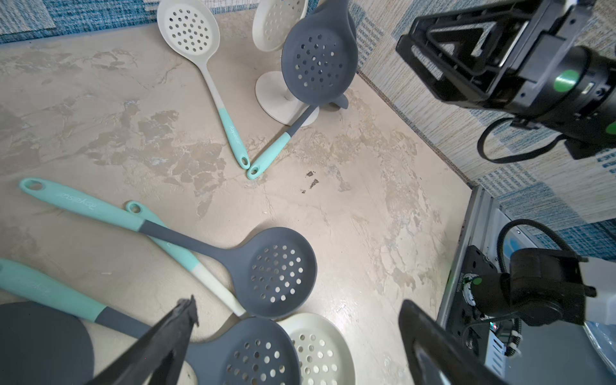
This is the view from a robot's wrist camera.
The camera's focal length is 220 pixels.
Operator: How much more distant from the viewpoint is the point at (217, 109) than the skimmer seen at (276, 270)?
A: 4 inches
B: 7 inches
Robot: A
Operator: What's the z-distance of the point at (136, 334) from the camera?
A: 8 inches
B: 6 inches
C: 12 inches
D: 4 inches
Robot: A
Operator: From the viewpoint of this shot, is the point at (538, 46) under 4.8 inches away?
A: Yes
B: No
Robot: B
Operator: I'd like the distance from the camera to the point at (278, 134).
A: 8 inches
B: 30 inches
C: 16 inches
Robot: C
